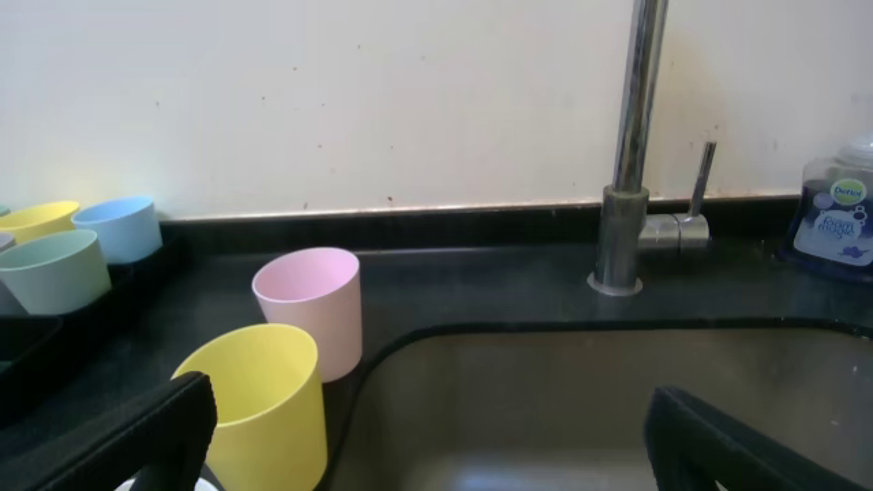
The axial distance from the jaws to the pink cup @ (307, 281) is 213 millimeters.
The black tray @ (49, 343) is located 380 millimeters from the end effector's fingertips.
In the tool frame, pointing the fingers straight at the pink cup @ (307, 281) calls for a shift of 101 millimeters left and 109 millimeters down.
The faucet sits 313 millimeters from the gripper's fingertips.
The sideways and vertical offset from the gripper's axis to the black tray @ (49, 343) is 297 millimeters left and 149 millimeters down.
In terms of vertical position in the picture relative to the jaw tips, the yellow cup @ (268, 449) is further down.
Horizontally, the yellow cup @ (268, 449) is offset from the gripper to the left.
